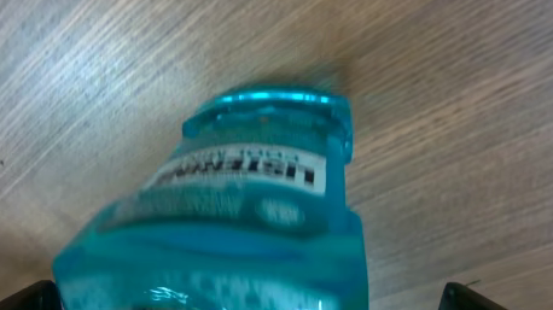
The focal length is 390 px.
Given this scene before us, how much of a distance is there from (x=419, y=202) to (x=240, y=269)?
0.15m

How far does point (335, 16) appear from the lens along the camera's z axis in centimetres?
17.7

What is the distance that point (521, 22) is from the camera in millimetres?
169

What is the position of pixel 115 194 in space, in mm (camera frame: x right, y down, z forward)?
(-100, 25, 236)

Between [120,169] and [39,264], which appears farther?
[39,264]

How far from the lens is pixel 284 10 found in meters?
0.18

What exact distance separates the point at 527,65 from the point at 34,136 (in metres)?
0.26

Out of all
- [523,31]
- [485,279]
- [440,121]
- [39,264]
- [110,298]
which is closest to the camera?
[110,298]

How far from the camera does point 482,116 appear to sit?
18.7 cm

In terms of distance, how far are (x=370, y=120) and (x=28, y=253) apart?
0.831ft

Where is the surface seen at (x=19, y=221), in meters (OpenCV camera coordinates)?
(-0.178, 0.046, 0.258)

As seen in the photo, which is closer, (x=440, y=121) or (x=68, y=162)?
(x=440, y=121)

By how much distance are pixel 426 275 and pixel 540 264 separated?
0.06 metres

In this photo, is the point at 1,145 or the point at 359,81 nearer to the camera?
the point at 359,81

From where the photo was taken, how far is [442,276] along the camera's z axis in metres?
0.23

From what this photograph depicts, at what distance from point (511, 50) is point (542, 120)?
0.120 ft

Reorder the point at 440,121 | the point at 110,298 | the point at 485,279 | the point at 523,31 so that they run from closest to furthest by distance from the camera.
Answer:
the point at 110,298 < the point at 523,31 < the point at 440,121 < the point at 485,279

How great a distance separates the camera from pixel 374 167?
0.20 metres

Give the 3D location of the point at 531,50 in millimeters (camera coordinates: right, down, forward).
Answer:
(108, -45, 173)

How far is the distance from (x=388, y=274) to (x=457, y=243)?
42mm

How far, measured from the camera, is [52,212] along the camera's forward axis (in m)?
0.25

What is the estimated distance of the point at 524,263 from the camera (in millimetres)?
215

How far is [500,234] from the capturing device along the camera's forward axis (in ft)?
0.69
